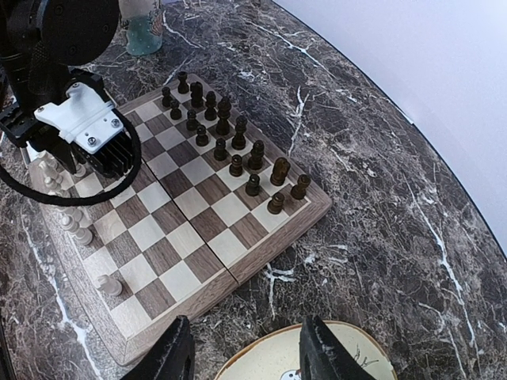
Across and up/down, how far is the plate at (253, 364) from where the TCP is pointing? Use mm.
Right by 7 mm, down by 150 mm
Given the gripper's current pointing direction, how far ahead of the fingertips is the plate at (253, 364)? Use mm.
Approx. 63 mm
